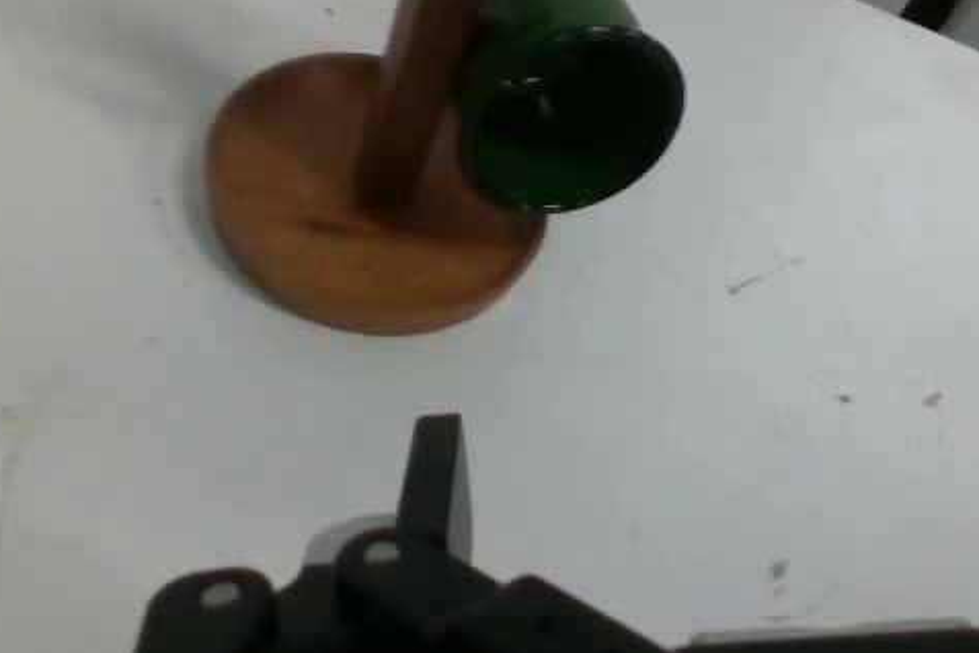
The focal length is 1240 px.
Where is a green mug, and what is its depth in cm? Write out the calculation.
Position in the image: (565, 93)
Edge pixels: (466, 49), (677, 125)
Apparent span = √((677 - 466)² + (125 - 49)²) = 224 px
Real span ≈ 8.8 cm
Distance = focal length · real span / apparent span = 1240 · 8.8 / 224 = 48.7 cm
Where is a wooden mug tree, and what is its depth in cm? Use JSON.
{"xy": [347, 210], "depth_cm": 51.9}
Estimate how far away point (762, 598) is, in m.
0.48
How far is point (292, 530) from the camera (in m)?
0.44
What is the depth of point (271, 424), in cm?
46.1
